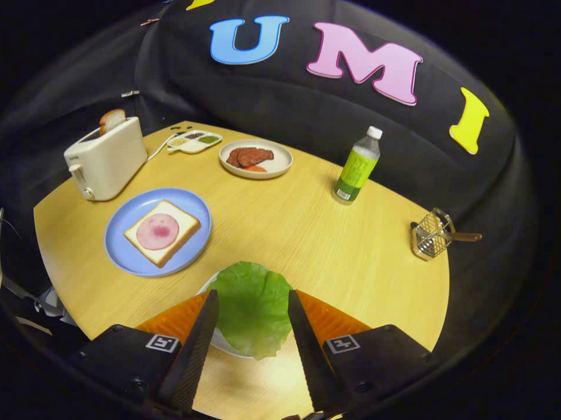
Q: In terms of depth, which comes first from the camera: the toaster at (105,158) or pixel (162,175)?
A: toaster at (105,158)
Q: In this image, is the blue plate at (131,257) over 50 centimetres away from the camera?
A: no
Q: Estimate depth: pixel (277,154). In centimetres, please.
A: 55.0
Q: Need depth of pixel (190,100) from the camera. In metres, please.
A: 0.687
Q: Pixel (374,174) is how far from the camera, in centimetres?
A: 63.1
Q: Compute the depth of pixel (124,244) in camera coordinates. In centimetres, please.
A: 24.8
